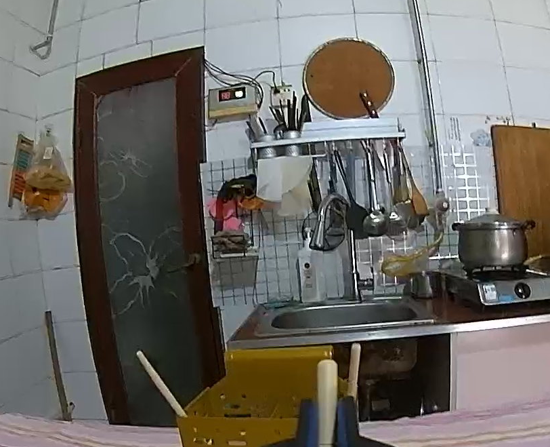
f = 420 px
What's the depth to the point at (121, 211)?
That's 1782 millimeters.

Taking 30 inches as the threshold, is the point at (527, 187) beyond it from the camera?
Yes

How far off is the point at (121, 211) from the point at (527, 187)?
Approximately 1757 millimeters.

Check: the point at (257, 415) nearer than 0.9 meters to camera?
Yes

